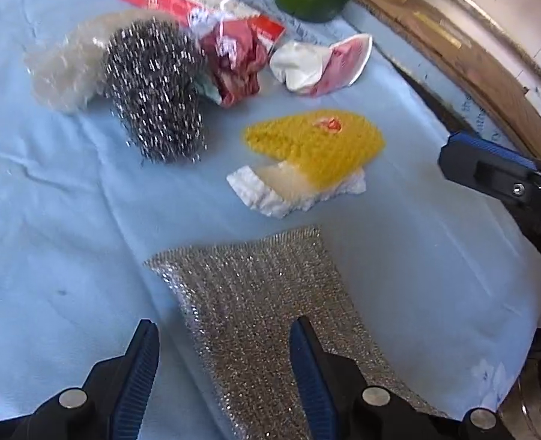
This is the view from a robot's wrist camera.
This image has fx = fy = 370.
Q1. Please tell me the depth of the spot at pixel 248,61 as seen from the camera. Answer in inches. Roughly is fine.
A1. 7 inches.

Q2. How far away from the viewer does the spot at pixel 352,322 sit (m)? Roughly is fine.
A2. 0.17 metres.

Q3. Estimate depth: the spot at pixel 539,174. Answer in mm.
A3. 129 millimetres.

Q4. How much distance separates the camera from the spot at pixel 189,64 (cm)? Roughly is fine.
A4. 16 centimetres.

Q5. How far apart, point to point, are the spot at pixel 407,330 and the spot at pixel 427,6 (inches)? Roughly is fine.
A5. 27 inches.

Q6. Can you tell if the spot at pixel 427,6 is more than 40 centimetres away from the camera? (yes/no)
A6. Yes.

